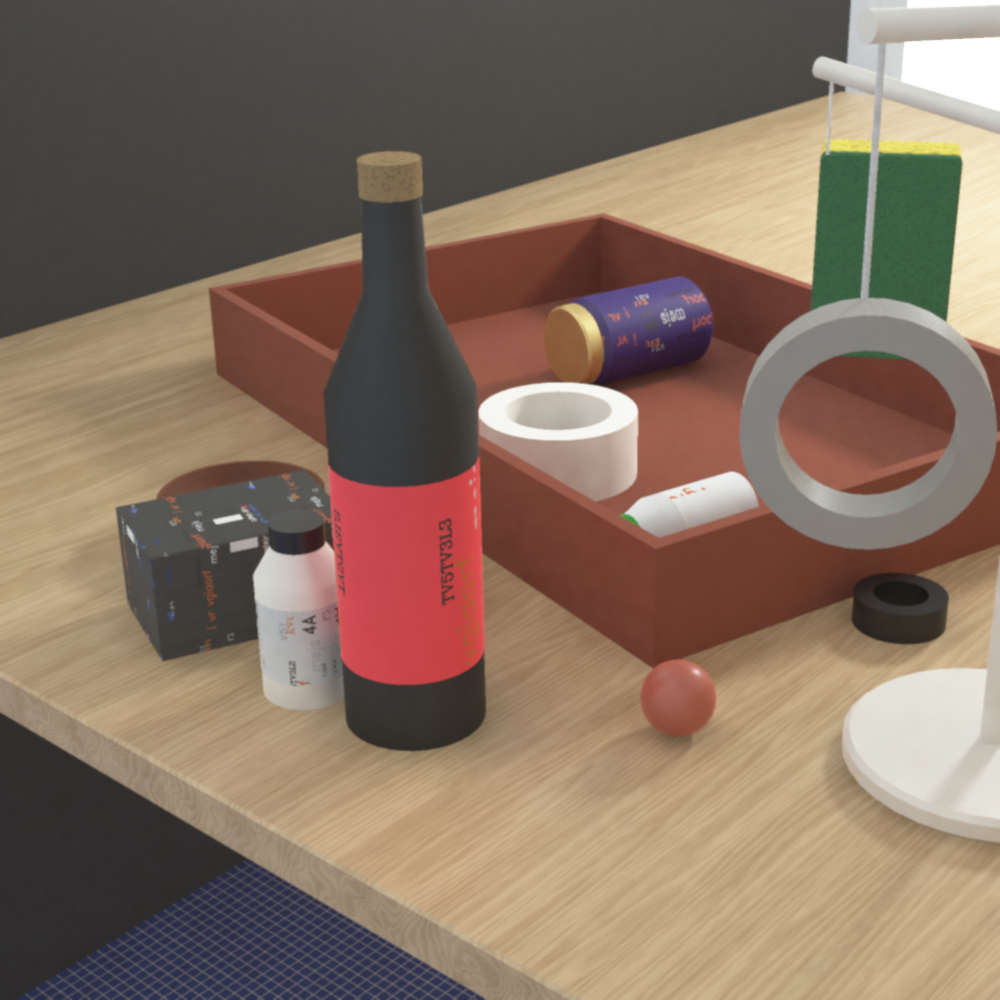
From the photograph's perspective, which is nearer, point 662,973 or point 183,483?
point 662,973

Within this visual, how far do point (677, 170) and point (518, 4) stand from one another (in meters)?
0.289

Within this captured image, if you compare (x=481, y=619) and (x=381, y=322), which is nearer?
(x=381, y=322)

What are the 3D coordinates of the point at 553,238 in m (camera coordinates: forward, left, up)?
(1.537, -0.049, 0.240)

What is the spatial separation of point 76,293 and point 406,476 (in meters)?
0.842

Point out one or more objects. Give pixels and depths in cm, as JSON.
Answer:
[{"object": "bottle", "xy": [299, 614], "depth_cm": 88.7}]

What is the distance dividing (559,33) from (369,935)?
1052mm

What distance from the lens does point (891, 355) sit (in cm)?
85.0

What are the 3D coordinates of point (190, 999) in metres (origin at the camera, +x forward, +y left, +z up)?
(1.717, 0.317, -0.512)

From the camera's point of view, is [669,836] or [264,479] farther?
[264,479]

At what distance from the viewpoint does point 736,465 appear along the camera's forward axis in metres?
1.199

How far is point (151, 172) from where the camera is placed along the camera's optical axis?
5.192 ft

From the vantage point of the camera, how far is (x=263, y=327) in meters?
1.300

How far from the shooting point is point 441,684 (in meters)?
0.860

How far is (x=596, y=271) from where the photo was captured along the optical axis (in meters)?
1.577

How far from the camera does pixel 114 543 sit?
1109mm

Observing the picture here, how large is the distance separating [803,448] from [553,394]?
0.188 meters

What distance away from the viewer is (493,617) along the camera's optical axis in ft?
3.294
